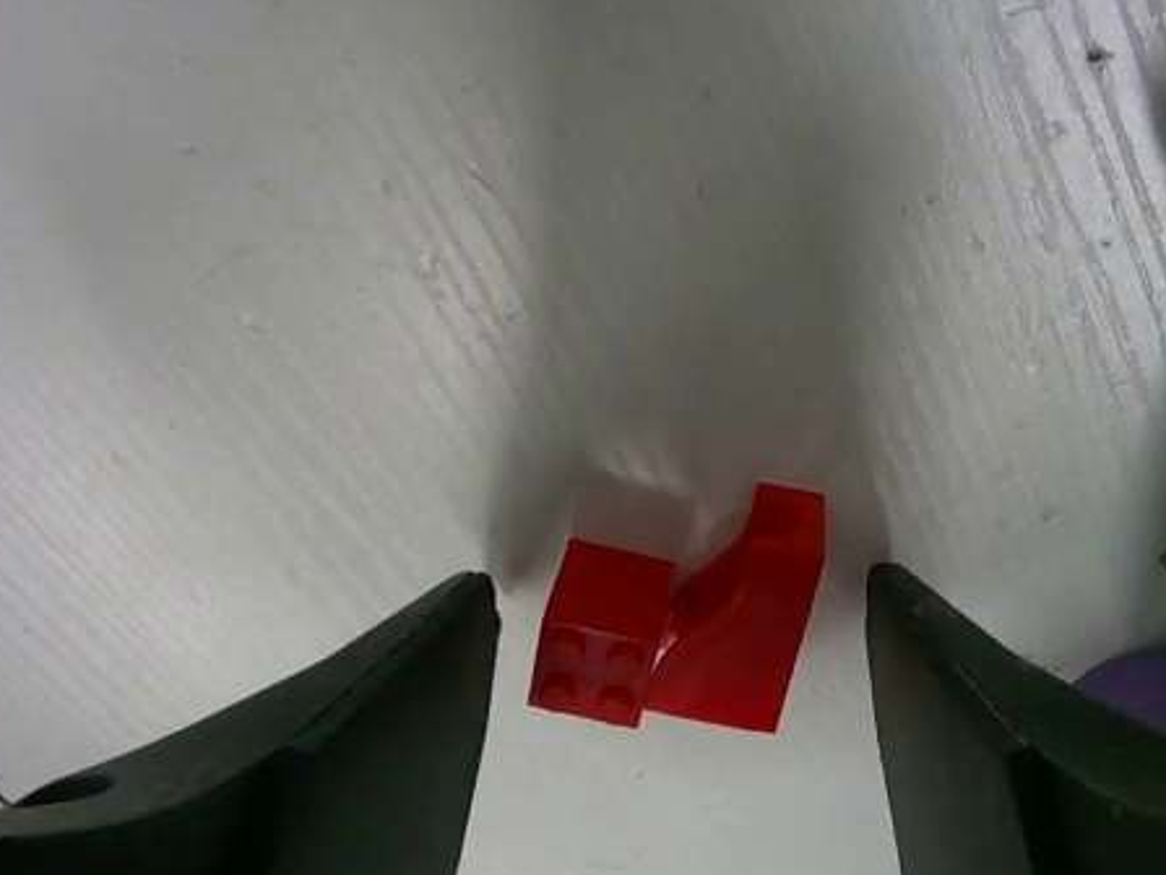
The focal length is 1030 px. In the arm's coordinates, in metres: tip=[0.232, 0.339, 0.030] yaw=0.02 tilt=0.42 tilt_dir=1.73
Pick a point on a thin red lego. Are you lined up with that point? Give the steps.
Thin red lego: pixel (610, 600)
Spot straight below the gripper: (679, 591)
Gap right in the picture ≈ -0.009 m
Gap up in the picture ≈ 0.003 m
Picture right, in the arm's axes = (cos(yaw), sin(yaw)) = (cos(0.02), sin(0.02)) = (1.000, 0.020)
Picture up, in the arm's axes = (-sin(yaw), cos(yaw)) = (-0.020, 1.000)
Move = gap right × picture right + gap up × picture up = -0.009 × (1.000, 0.020) + 0.003 × (-0.020, 1.000) = (-0.009, 0.003) m
Goal = tip + move = (0.232, 0.339) + (-0.009, 0.003) = (0.223, 0.342) m
Length of the move = √((-0.009)² + 0.003²) = 0.009 m
Lined up (within 0.02 m)? 0.009 < 0.02, so yes
